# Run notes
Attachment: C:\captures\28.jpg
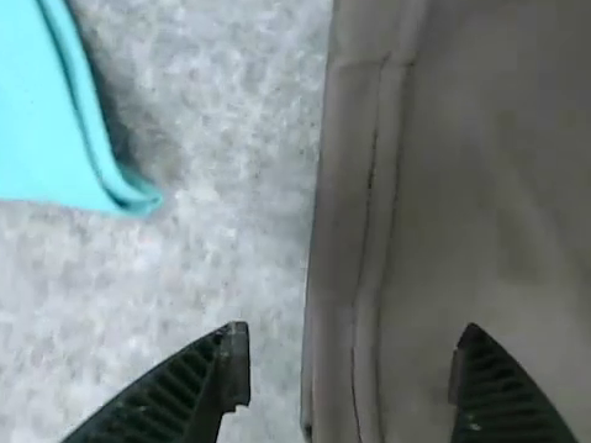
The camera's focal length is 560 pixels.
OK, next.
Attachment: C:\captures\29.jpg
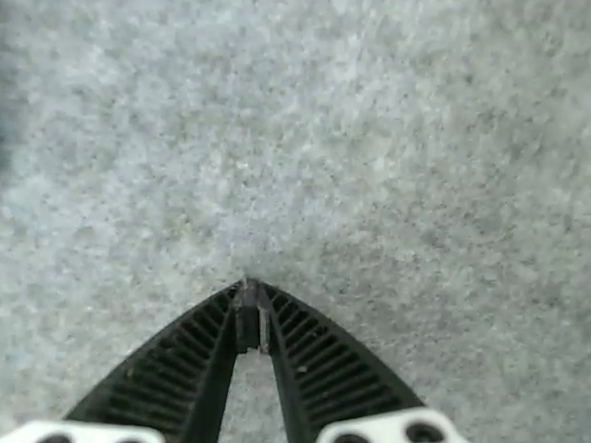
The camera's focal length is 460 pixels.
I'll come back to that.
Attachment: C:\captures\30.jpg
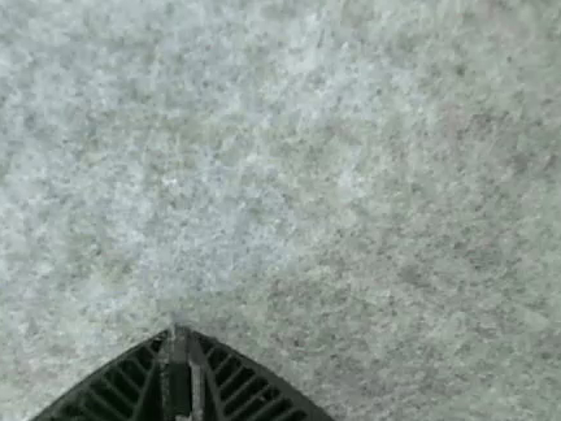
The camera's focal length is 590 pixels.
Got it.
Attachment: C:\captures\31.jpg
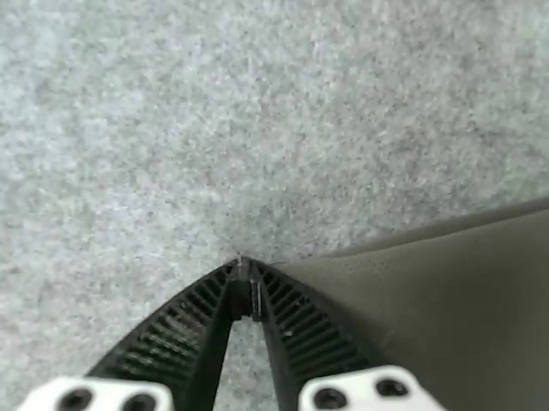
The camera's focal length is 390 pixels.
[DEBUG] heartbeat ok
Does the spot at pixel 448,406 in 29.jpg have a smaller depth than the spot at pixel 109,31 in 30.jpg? no
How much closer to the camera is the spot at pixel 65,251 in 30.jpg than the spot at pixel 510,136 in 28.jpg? 2 cm
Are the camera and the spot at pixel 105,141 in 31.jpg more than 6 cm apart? yes
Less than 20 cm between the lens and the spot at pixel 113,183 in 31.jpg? yes
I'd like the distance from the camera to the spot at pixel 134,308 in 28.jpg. about 15 cm
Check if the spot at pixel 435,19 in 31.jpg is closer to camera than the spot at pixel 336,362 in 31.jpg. no
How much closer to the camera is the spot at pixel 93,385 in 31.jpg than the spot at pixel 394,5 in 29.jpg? 4 cm
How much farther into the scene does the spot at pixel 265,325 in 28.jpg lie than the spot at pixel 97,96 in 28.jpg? about 3 cm
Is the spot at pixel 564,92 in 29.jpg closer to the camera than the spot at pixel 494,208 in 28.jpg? yes
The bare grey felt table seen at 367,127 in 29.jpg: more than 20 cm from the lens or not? no
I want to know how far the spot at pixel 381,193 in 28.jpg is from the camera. about 14 cm
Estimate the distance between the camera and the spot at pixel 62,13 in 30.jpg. about 10 cm
